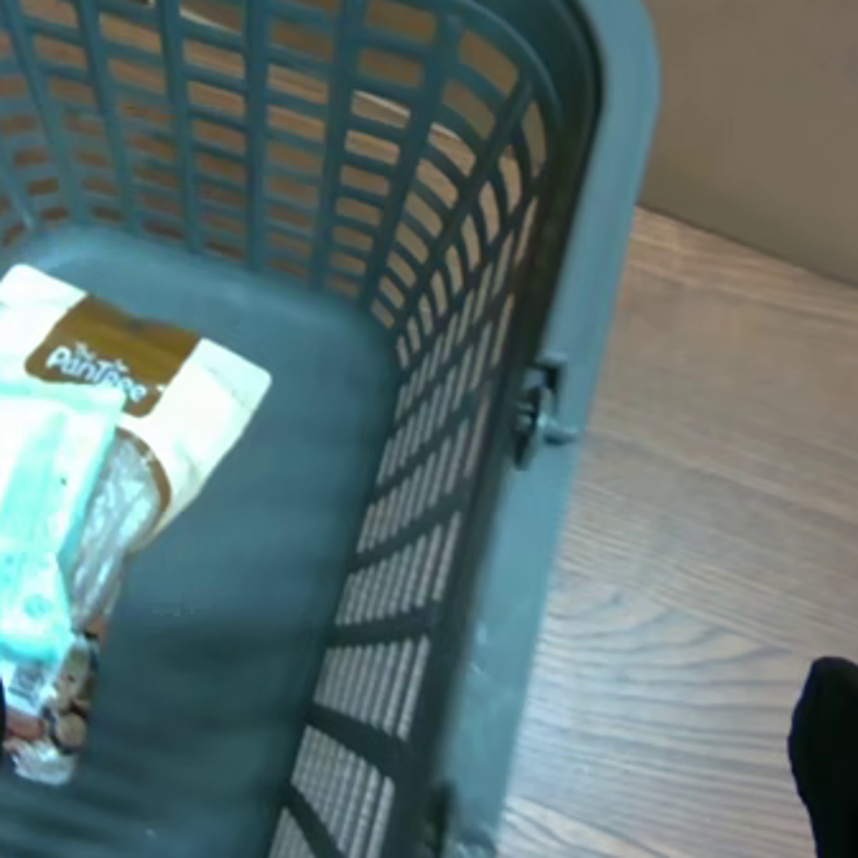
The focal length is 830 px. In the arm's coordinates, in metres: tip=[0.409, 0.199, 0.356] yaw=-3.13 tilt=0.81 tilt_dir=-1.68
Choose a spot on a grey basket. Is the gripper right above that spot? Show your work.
Grey basket: pixel (301, 141)
Where the gripper would land: (294, 698)
Offset right in the image ≈ -0.012 m
Offset up in the image ≈ 0.224 m
Image right, in the arm's axes = (cos(yaw), sin(yaw)) = (cos(-3.13), sin(-3.13)) = (-1.000, -0.012)
Image up, in the arm's axes = (-sin(yaw), cos(yaw)) = (0.012, -1.000)
Move = offset right × image right + offset up × image up = -0.012 × (-1.000, -0.012) + 0.224 × (0.012, -1.000) = (0.015, -0.224) m
New position = tip + move = (0.409, 0.199) + (0.015, -0.224) = (0.424, -0.025) m
Length of the move = √(0.015² + (-0.224)²) = 0.225 m
Lined up (within 0.02 m)? 0.225 ≥ 0.02, so no
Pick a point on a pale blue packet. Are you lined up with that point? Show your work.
Pale blue packet: pixel (24, 429)
Where the gripper would land: (294, 698)
Offset right in the image ≈ -0.132 m
Offset up in the image ≈ 0.115 m
Image right, in the arm's axes = (cos(yaw), sin(yaw)) = (cos(-3.13), sin(-3.13)) = (-1.000, -0.012)
Image up, in the arm's axes = (-sin(yaw), cos(yaw)) = (0.012, -1.000)
Move = offset right × image right + offset up × image up = -0.132 × (-1.000, -0.012) + 0.115 × (0.012, -1.000) = (0.133, -0.113) m
New position = tip + move = (0.409, 0.199) + (0.133, -0.113) = (0.542, 0.086) m
Length of the move = √(0.133² + (-0.113)²) = 0.175 m
Lined up (within 0.02 m)? 0.175 ≥ 0.02, so no
